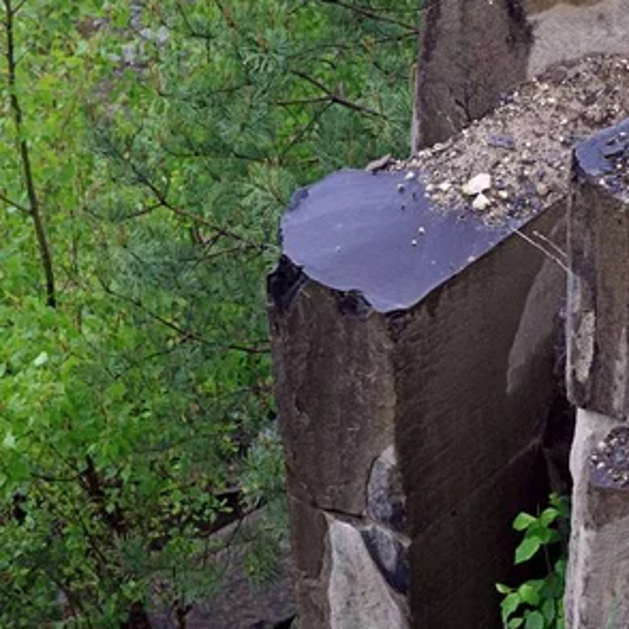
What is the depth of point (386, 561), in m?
4.270
